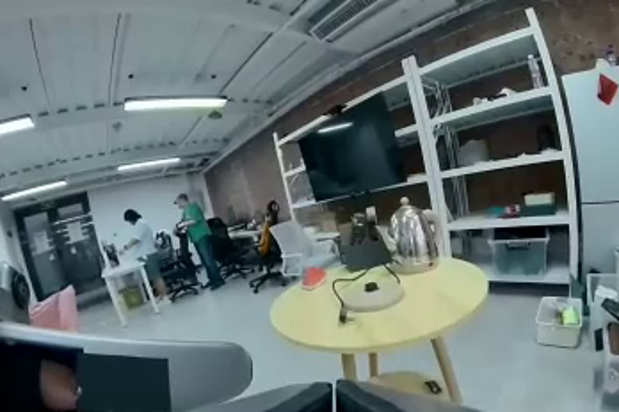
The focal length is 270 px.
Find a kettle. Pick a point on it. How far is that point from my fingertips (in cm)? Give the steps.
Where the fingertips would meet: pixel (318, 372), depth ≈ 10.7 cm
Kettle: pixel (413, 237), depth ≈ 77.7 cm
Ahead = object depth − fingertip depth = 77.7 − 10.7 = 67.0 cm
Right of the fingertips ≈ 23.9 cm
Down from the fingertips ≈ -8.1 cm
Straight-line distance = √(ahead² + right² + down²) = √(67.0² + 23.9² + (-8.1)²) = 71.6 cm
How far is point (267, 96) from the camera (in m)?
4.005
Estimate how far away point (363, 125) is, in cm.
204.4
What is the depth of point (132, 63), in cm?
205.3
